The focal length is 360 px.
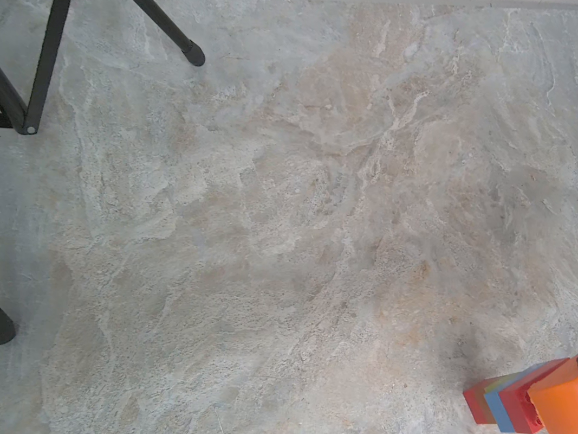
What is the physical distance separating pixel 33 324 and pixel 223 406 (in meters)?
0.158

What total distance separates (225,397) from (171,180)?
0.655 feet

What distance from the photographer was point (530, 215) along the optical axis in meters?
0.414

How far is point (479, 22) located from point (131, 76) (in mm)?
493

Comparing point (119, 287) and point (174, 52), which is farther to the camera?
point (174, 52)

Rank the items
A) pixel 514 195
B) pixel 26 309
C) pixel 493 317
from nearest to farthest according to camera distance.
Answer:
1. pixel 26 309
2. pixel 493 317
3. pixel 514 195

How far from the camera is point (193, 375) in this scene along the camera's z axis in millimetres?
306

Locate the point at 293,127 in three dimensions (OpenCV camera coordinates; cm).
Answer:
(0.9, -9.0, 43.1)

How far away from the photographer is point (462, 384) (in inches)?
12.42

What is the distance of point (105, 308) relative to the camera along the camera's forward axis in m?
0.327

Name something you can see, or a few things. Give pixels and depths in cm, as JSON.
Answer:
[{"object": "orange half-round dome", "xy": [576, 402], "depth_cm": 19.4}]

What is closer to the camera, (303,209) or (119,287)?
(119,287)

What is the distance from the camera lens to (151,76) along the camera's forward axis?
1.444 feet

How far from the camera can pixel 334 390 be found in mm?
307

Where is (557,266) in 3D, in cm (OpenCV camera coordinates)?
(32.5, 5.3, 38.5)

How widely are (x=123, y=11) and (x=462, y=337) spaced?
495 millimetres

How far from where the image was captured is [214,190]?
38.6 cm

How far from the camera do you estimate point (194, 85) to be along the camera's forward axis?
1.448 ft
